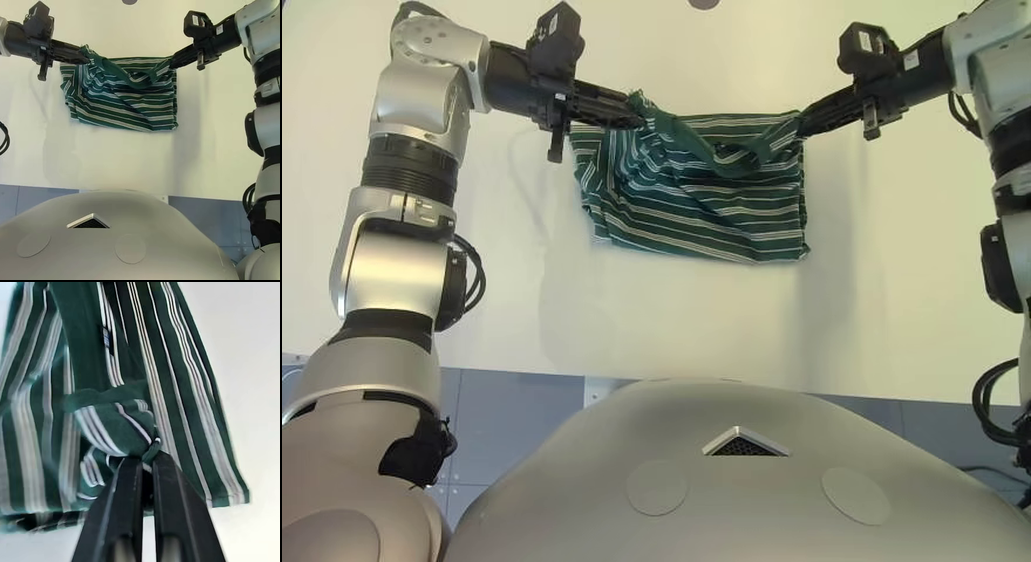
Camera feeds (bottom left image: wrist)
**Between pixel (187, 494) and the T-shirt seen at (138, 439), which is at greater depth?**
Looks like the T-shirt seen at (138, 439).

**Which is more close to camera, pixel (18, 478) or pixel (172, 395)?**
Pixel (18, 478) is closer to the camera.

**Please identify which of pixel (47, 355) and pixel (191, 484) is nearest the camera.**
That would be pixel (191, 484).

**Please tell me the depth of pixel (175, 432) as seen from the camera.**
It's about 14.5cm away.

